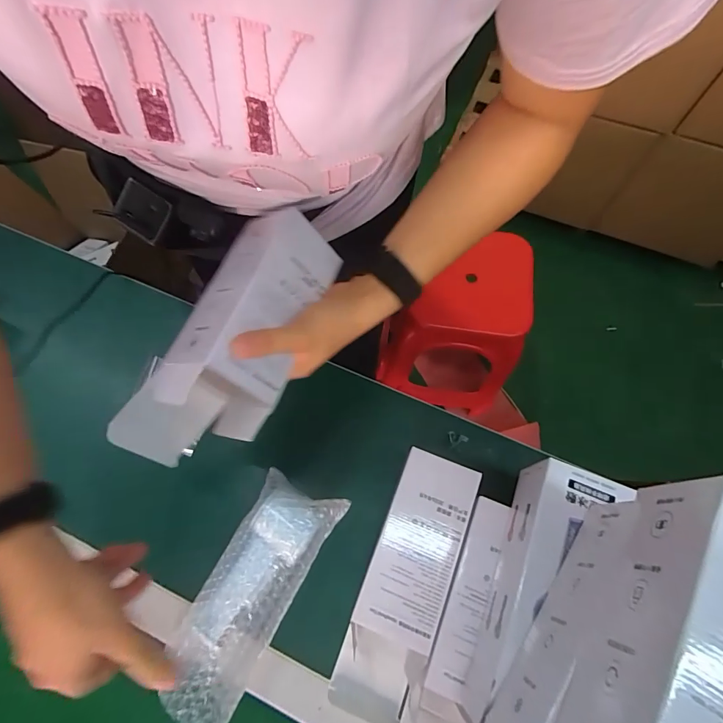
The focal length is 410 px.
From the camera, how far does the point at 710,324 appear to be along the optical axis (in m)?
1.495

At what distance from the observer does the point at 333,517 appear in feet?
1.283

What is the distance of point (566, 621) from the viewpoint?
9.72 inches

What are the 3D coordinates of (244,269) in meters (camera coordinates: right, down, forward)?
(-0.100, -0.077, 0.349)

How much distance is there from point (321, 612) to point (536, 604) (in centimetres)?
22.7

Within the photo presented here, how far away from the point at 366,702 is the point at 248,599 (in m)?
0.148

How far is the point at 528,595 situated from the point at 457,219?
0.302 meters

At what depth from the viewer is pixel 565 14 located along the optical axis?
21.1 cm

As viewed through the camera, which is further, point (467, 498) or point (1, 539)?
point (467, 498)

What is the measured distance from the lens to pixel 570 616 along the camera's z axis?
247mm

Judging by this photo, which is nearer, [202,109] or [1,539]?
[202,109]

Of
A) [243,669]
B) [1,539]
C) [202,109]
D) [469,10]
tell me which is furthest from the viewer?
[243,669]

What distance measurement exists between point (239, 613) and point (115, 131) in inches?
14.33

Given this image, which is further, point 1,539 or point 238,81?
point 1,539

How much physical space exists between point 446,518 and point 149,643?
0.255 m

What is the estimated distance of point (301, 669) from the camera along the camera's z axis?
0.383 m

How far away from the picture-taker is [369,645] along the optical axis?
39.3cm

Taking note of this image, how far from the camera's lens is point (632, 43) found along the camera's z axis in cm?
23.3

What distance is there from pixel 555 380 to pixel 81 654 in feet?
4.207

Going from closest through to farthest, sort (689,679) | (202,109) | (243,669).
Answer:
(689,679), (202,109), (243,669)

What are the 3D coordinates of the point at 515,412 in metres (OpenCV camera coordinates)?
(0.461, 0.155, 1.230)

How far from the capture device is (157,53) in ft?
0.592

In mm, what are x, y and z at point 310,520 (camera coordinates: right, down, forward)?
(-47, 149, 378)
